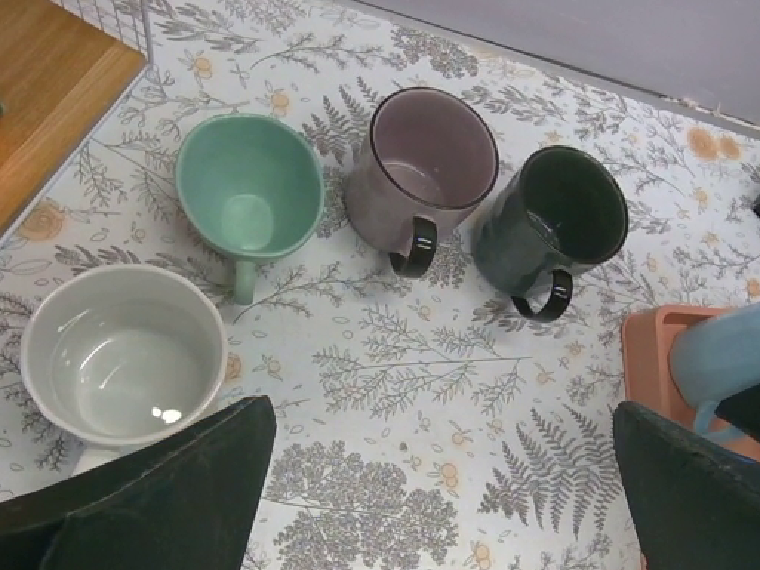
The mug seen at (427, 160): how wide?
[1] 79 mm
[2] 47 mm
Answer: 1
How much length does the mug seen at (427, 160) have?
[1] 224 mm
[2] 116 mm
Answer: 2
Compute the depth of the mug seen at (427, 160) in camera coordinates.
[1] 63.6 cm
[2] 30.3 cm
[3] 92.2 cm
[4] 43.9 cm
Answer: 4
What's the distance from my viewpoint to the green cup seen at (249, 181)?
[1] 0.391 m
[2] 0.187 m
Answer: 1
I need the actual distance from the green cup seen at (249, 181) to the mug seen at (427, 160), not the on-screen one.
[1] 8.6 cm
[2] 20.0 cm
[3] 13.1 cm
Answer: 3
